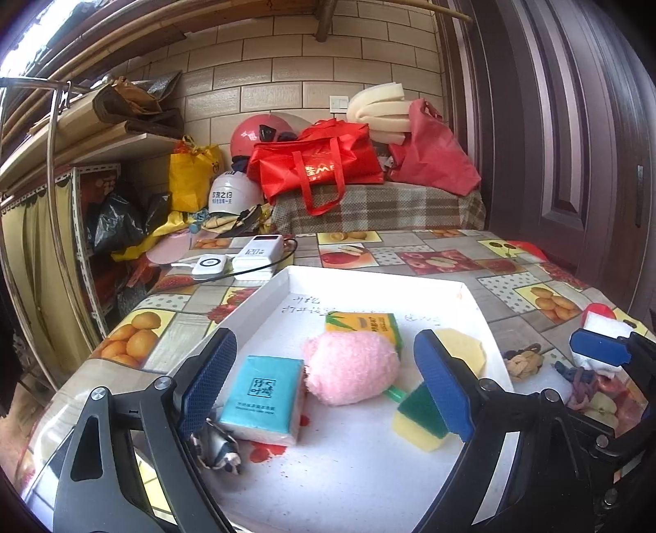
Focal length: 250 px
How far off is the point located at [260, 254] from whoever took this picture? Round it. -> around 42 cm
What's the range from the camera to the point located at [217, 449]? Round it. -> around 12 cm
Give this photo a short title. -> Gripper Over a Cluttered Tabletop
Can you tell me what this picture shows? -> A black gripper with blue pads reaches toward a white tray of small items on a table with a food-patterned cover, with bags and helmets against a brick wall behind.
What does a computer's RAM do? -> Temporarily holds data in active use.
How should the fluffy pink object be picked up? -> Gently, with a light squeeze around its middle.
